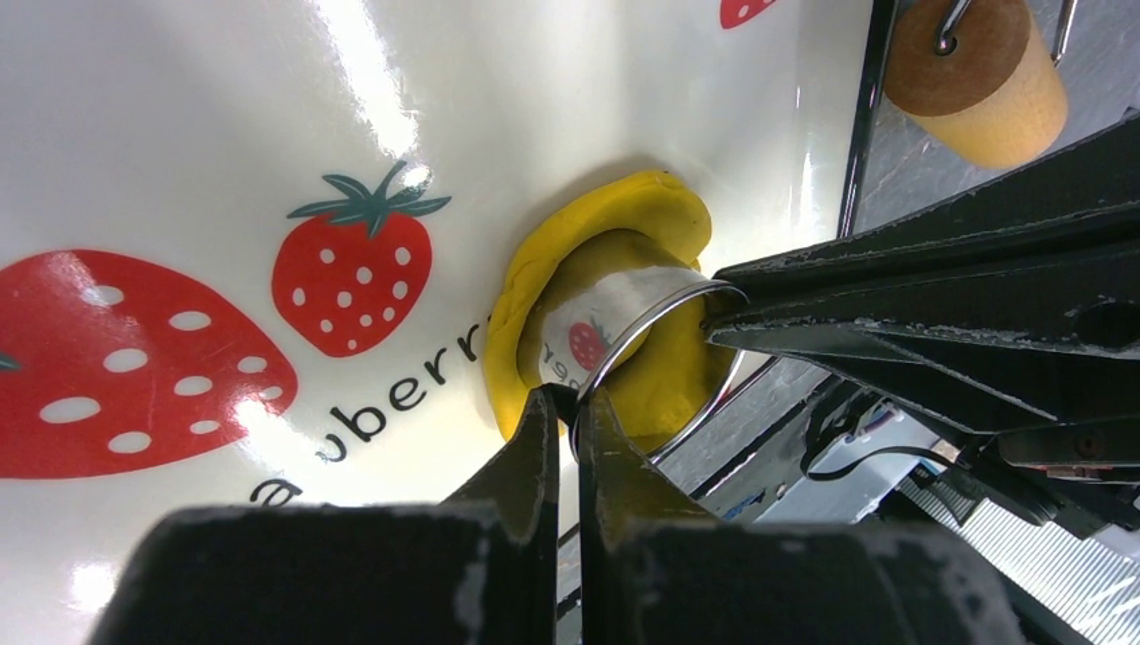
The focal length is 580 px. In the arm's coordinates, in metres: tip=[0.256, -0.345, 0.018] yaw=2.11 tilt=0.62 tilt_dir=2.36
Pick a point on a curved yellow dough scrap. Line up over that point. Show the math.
Curved yellow dough scrap: at (647, 204)
Where the gripper would land: (528, 349)
Offset right in the picture ~ 0.034 m
Offset up in the picture ~ 0.038 m
Picture right, in the arm's axes = (cos(yaw), sin(yaw)) = (cos(2.11), sin(2.11)) = (-0.513, 0.858)
Picture up, in the arm's axes = (-sin(yaw), cos(yaw)) = (-0.858, -0.513)
Move = offset right * picture right + offset up * picture up = 0.034 * (-0.513, 0.858) + 0.038 * (-0.858, -0.513) = (-0.050, 0.010) m
Goal = tip + move = (0.256, -0.345) + (-0.050, 0.010) = (0.206, -0.335) m
Distance to move = sqrt((-0.050)**2 + 0.010**2) = 0.051 m
Lined up already (within 0.02 m)? 0.051 >= 0.02, so no
